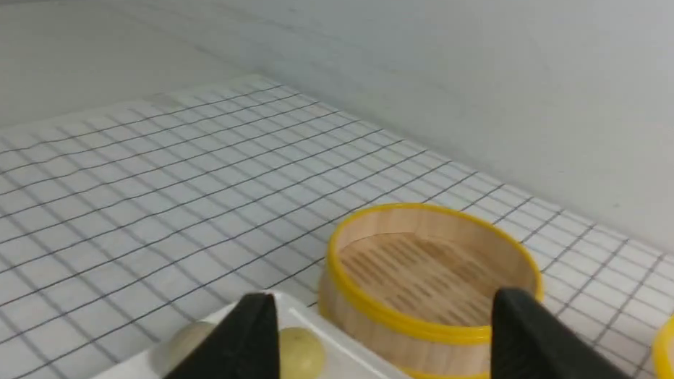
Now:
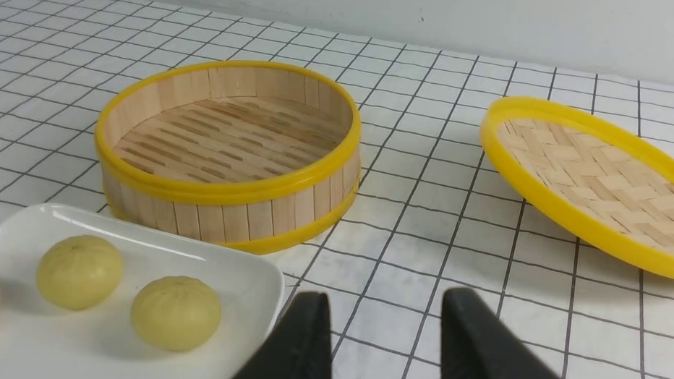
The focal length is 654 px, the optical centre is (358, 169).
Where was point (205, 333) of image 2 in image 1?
out of view
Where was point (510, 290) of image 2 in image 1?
out of view
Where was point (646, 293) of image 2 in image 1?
out of view
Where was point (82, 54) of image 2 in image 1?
[319, 163]
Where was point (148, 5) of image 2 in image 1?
[377, 131]
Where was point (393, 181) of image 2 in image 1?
hidden
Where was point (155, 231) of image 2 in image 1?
[352, 340]
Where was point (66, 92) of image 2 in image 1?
[301, 194]
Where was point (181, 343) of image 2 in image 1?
out of view
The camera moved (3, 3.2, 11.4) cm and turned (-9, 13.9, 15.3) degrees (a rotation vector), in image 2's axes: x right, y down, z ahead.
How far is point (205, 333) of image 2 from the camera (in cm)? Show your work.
In image 1: out of view, so can't triangulate
Depth ≈ 41.4 cm
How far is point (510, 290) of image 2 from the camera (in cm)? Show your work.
In image 1: out of view, so can't triangulate
Depth ≈ 48.3 cm
